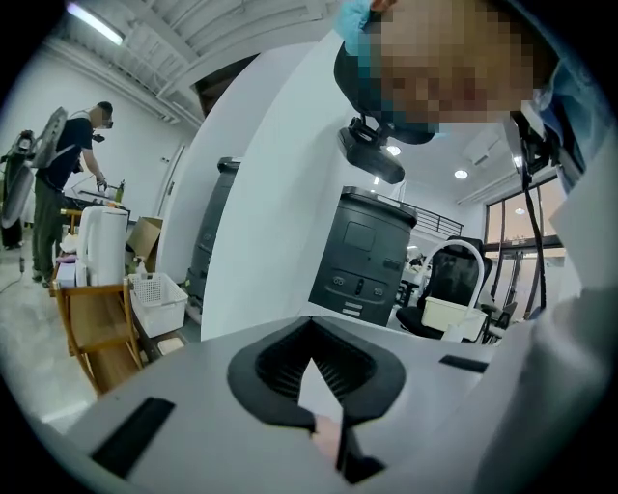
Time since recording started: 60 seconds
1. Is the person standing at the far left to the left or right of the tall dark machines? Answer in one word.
Left
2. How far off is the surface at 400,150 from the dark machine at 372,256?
Looks like 223.7 inches.
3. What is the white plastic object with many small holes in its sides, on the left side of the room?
A plastic basket
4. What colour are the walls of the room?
The walls are white.
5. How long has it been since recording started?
It has been 60 seconds since recording started.
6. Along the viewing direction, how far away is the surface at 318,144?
Roughly 9.8 inches.
